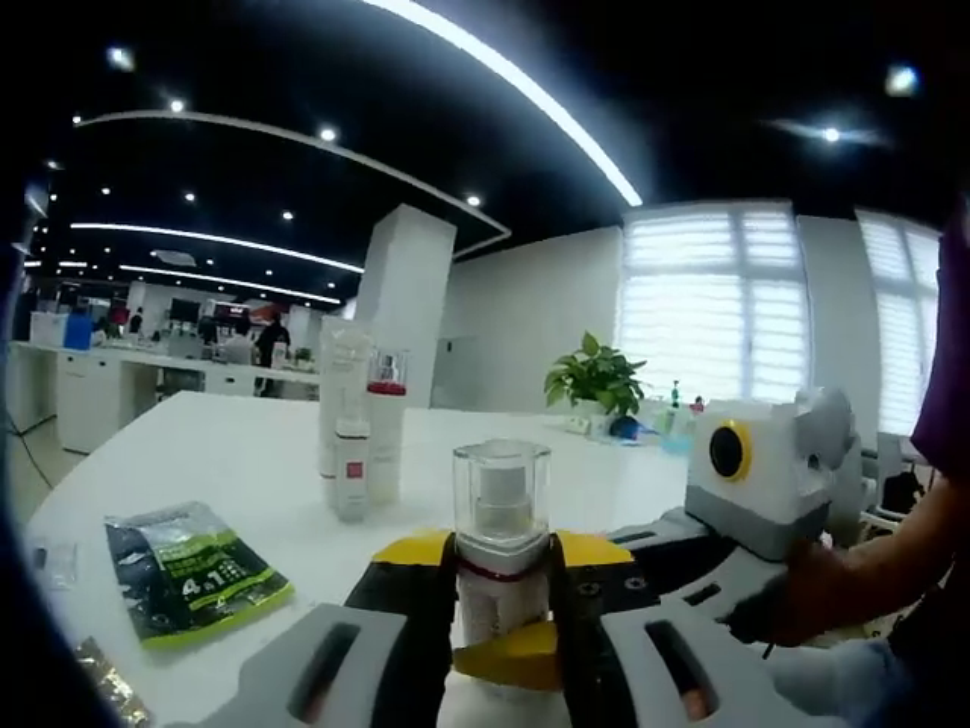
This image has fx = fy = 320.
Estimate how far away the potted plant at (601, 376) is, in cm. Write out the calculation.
Real size ≈ 27.3 cm
Endpoints: (580, 413), (618, 350)
Size in the image = sqrt((618 - 580)^2 + (413 - 350)^2) = 74 px
Depth = focal length * real size / size in the image = 320 * 27.3 / 74 = 118.1 cm
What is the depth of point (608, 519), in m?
0.335
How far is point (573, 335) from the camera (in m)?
2.651
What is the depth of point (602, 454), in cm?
76.3
